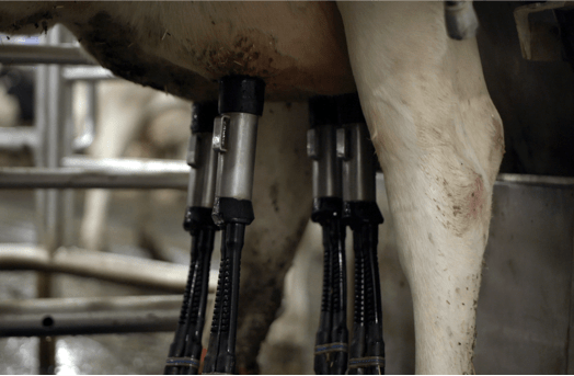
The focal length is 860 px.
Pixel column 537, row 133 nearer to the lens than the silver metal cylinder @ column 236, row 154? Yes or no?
no
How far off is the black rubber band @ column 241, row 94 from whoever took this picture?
The depth is 1.154 meters.
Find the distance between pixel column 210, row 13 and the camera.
1.122 meters.
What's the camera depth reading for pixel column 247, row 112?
About 1.151 meters from the camera.
